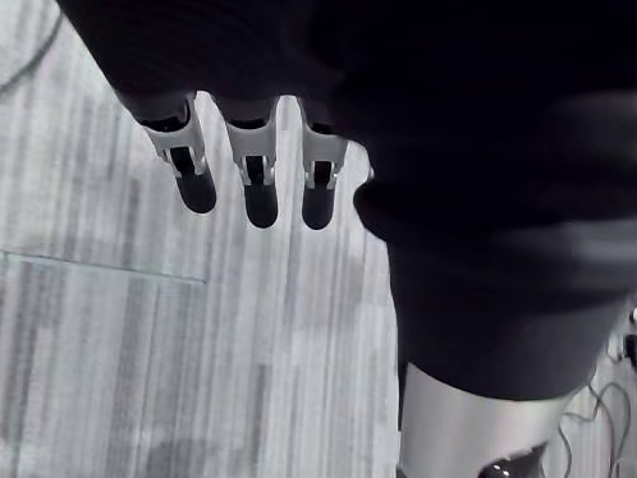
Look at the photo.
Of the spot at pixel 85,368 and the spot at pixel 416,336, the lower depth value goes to the spot at pixel 416,336.
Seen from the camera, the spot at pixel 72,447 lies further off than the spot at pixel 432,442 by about 47.1 centimetres.
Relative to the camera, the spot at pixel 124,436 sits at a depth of 57.1 centimetres.
